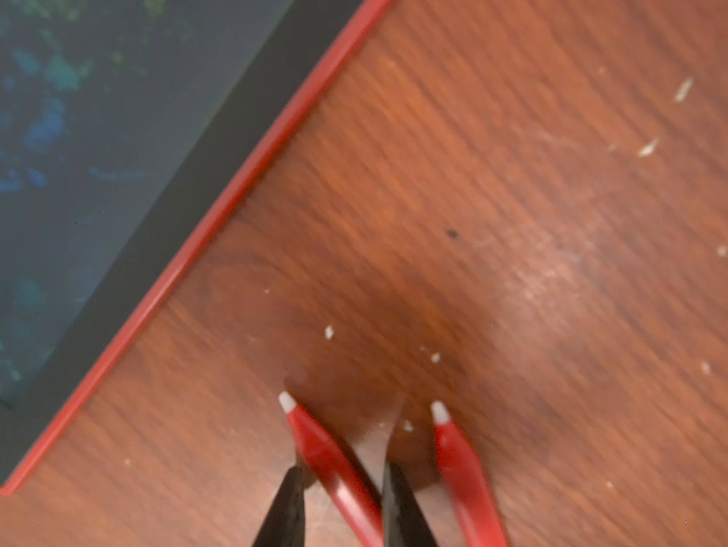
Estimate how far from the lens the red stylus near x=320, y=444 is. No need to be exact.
3 inches

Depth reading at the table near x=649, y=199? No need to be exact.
3 inches

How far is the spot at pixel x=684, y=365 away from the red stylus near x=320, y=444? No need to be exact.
3 inches

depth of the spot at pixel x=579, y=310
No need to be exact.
3 inches

